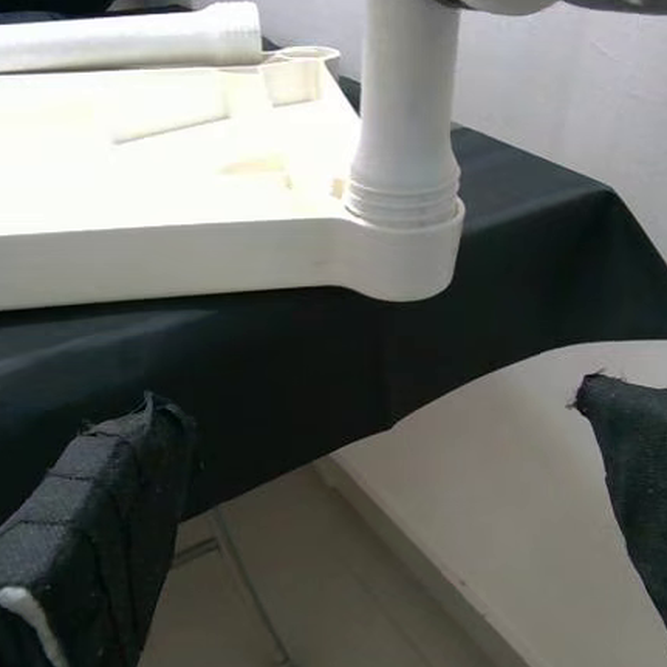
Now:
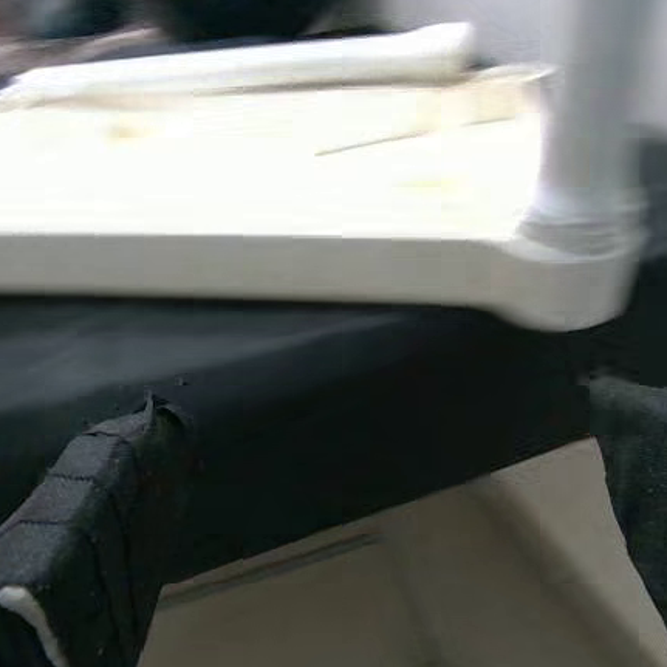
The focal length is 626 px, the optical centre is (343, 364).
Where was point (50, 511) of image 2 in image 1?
on the gripper
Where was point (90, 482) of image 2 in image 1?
on the gripper
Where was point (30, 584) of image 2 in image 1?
on the gripper
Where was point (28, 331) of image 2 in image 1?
out of view
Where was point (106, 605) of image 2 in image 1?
on the gripper
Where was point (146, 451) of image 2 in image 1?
on the gripper
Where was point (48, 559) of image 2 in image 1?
on the gripper
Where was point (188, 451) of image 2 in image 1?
on the gripper
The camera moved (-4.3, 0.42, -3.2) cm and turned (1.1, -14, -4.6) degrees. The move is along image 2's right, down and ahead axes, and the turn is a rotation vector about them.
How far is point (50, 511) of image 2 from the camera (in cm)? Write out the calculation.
Match in image 1: it moves with the camera, so can't triangulate
Estimated depth ≈ 6.9 cm
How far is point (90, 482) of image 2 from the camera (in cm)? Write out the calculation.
Match in image 1: it moves with the camera, so can't triangulate
Estimated depth ≈ 7.3 cm
